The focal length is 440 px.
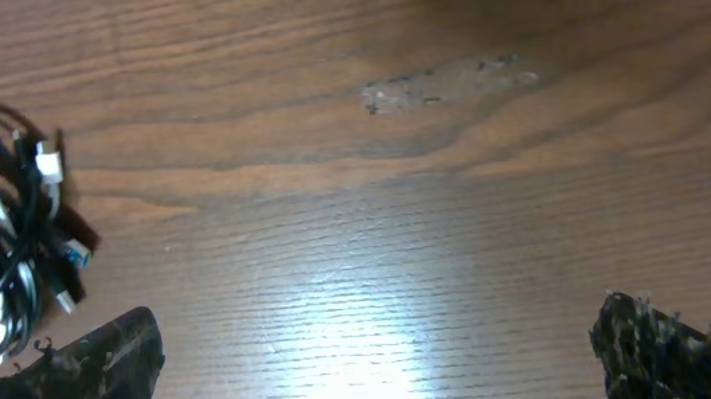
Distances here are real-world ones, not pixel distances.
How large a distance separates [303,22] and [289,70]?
0.95 inches

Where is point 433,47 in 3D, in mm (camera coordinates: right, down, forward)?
(37, -72, 203)

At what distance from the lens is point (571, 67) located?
0.194 metres

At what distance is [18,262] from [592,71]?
296 millimetres

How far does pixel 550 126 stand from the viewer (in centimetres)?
20.0

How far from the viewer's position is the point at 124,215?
0.802ft

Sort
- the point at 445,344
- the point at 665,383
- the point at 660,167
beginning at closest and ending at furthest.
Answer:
the point at 665,383 < the point at 660,167 < the point at 445,344

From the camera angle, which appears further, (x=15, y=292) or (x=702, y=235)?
(x=15, y=292)

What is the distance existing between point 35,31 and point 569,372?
33.3 centimetres

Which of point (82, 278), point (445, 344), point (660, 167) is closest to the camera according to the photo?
point (660, 167)

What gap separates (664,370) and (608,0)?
17.5 centimetres

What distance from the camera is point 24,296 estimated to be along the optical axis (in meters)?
0.233

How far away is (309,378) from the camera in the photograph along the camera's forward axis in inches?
9.46

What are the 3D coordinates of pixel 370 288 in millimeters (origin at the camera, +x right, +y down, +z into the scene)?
(8, 46, 226)

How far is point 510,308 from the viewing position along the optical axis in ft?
0.709

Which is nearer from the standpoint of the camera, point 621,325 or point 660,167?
point 621,325

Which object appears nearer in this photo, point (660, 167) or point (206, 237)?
point (660, 167)

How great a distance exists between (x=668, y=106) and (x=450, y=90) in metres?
0.097

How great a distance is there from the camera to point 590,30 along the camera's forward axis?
7.49 inches

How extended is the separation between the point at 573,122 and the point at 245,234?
0.564ft

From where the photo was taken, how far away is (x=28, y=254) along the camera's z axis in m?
0.229

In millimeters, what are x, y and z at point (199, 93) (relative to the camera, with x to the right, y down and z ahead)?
(-81, -55, 226)

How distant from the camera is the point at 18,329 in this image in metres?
0.236
